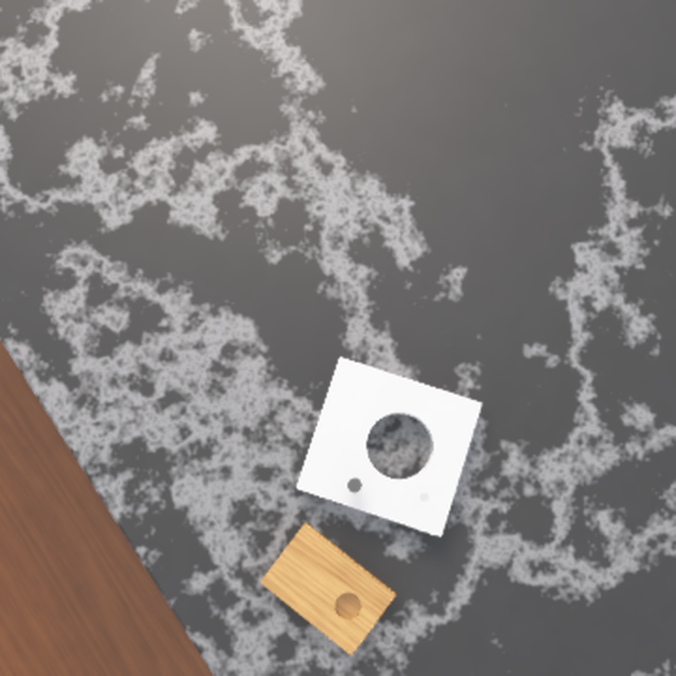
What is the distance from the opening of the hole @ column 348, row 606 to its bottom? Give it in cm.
0.6
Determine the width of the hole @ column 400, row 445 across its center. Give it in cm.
3.9
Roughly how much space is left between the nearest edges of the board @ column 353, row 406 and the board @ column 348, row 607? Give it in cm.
1.7
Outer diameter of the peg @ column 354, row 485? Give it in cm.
0.8
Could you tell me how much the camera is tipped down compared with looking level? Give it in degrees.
81
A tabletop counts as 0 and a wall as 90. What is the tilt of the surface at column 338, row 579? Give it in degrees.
0
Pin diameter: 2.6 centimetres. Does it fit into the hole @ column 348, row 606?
Nope.
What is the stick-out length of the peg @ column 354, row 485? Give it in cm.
1.5
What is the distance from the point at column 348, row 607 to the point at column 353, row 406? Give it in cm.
11.6
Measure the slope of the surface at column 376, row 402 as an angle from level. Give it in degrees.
0
